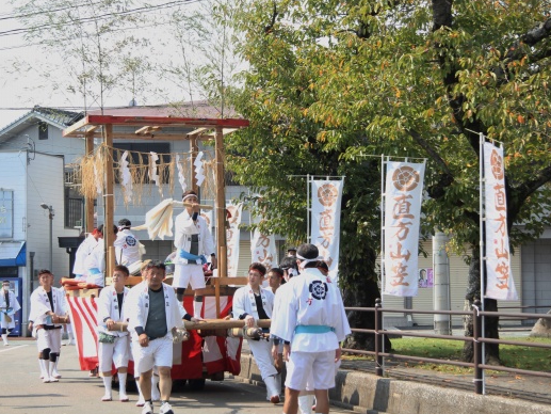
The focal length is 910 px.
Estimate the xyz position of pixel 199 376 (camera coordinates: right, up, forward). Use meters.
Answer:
(-1.19, -2.65, 14.28)

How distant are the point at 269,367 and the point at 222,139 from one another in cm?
396

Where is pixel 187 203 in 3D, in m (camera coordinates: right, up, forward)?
(-1.35, 0.06, 13.93)

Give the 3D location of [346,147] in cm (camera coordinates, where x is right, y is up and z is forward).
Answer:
(131, 109, 1683)

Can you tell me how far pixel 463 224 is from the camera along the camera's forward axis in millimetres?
16044

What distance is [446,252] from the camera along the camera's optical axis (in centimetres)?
2325

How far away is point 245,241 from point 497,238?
24331 mm

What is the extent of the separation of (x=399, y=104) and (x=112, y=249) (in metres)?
5.10

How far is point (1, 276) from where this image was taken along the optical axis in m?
37.8

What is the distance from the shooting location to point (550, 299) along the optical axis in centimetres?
3598

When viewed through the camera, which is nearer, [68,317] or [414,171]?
[414,171]

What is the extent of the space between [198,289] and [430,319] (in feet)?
80.1

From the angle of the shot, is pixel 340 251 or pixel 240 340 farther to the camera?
pixel 340 251

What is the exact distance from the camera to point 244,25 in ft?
58.4

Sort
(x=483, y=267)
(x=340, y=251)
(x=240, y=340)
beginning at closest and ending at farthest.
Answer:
(x=483, y=267), (x=240, y=340), (x=340, y=251)

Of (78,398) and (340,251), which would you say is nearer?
(78,398)

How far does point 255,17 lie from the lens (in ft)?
58.1

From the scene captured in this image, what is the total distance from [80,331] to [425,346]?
8.66 m

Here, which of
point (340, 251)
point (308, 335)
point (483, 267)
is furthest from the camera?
point (340, 251)

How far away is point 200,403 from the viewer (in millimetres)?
13026

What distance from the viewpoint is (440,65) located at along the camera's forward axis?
13.8 metres

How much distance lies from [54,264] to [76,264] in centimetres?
2501

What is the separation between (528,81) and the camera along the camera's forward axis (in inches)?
496
